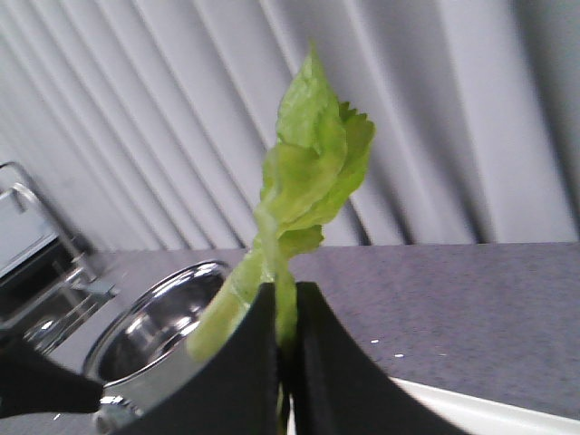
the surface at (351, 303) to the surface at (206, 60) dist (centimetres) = 48.5
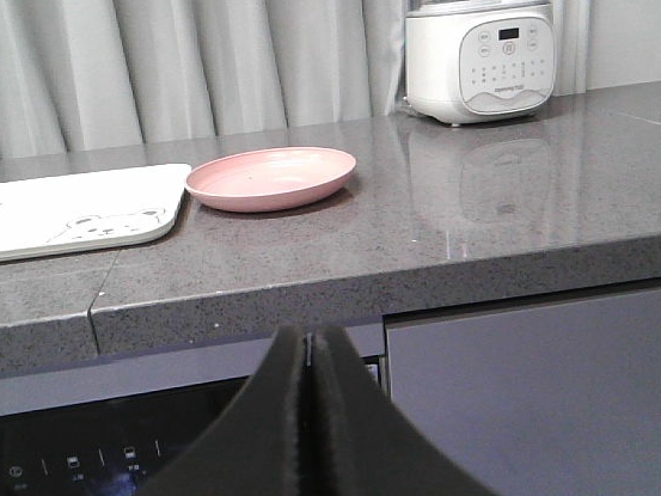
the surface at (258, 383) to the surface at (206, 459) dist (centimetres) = 2.1
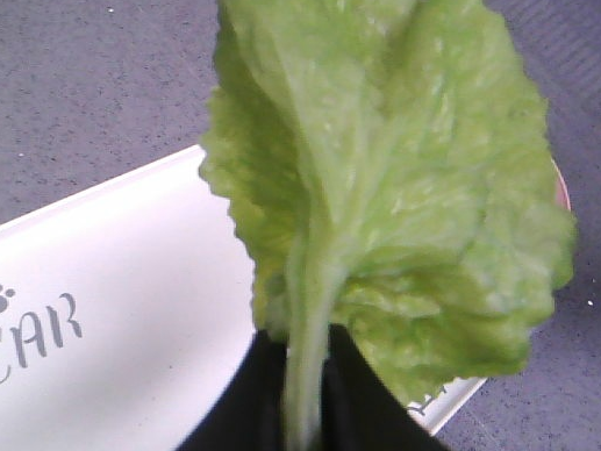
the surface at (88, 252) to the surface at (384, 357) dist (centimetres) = 29.5
